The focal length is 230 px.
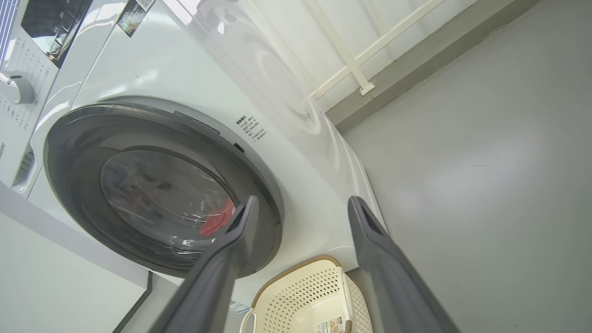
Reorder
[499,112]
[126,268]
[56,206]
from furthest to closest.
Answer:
1. [126,268]
2. [499,112]
3. [56,206]

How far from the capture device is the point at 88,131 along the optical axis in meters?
0.357

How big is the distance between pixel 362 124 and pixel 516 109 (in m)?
0.657

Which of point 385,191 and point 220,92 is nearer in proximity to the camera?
point 220,92

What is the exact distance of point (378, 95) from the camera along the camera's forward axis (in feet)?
3.730

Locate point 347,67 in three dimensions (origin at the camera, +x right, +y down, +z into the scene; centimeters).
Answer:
(28.7, -63.2, 120.4)

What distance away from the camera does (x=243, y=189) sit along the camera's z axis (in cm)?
40.6

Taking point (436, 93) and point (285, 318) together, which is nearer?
point (285, 318)

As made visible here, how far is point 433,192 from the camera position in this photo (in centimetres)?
65.0

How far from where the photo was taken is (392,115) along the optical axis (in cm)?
107.0

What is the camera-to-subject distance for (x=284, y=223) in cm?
52.2

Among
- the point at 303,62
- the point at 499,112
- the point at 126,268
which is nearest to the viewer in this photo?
the point at 499,112

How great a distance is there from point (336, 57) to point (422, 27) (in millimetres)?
470

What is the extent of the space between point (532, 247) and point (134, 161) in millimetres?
813

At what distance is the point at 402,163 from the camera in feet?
2.675

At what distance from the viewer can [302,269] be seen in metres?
0.608

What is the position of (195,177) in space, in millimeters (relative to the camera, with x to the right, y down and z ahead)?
(-239, -19, 550)

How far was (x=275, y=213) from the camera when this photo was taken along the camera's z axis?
1.425 feet

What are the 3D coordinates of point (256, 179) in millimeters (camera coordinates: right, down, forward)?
(-65, -9, 393)

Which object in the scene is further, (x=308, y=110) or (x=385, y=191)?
(x=385, y=191)

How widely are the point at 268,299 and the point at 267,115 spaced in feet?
1.714

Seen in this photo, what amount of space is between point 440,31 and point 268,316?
1496 mm

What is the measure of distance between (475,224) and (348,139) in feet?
2.568
